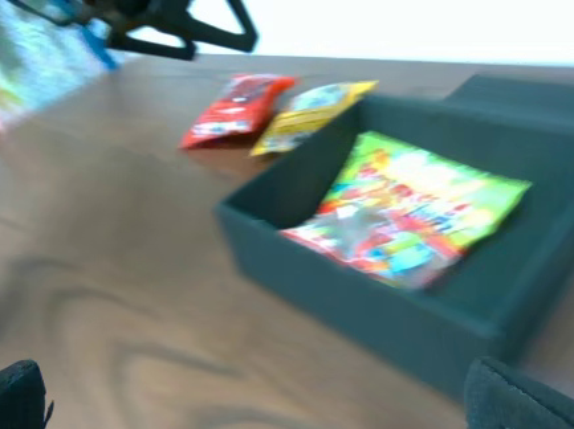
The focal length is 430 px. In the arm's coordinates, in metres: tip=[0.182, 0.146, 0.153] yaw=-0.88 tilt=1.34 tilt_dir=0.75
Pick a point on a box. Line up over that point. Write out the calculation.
Box: pixel (560, 137)
Going straight down, the gripper lands: below the picture
Offset right in the picture ≈ 0.190 m
Offset up in the picture ≈ 0.213 m
Picture right, in the arm's axes = (cos(yaw), sin(yaw)) = (cos(-0.88), sin(-0.88)) = (0.637, -0.771)
Picture up, in the arm's axes = (-sin(yaw), cos(yaw)) = (0.771, 0.637)
Move = offset right * picture right + offset up * picture up = 0.190 * (0.637, -0.771) + 0.213 * (0.771, 0.637) = (0.285, -0.011) m
Target = tip + move = (0.182, 0.146) + (0.285, -0.011) = (0.467, 0.135) m
Length of the move = sqrt(0.285^2 + (-0.011)^2) = 0.285 m
Already lined up (within 0.02 m)? 0.285 >= 0.02, so no
